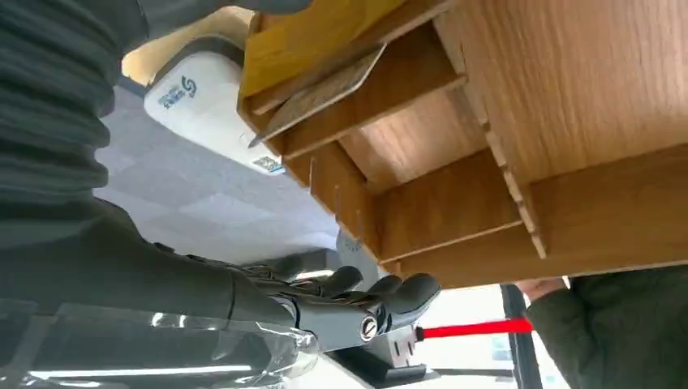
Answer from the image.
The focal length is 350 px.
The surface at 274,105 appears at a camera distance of 17.0 cm.
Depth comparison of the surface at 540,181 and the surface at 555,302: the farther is the surface at 555,302.
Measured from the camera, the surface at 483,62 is 17.3 cm away.
